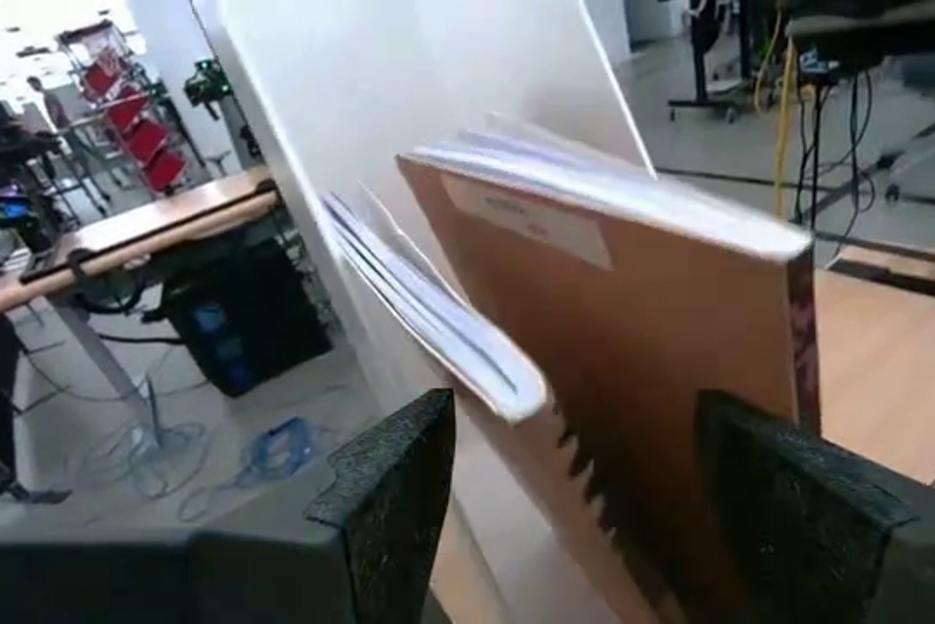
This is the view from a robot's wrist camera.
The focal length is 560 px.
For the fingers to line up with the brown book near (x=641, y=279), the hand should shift 1.0 cm right.
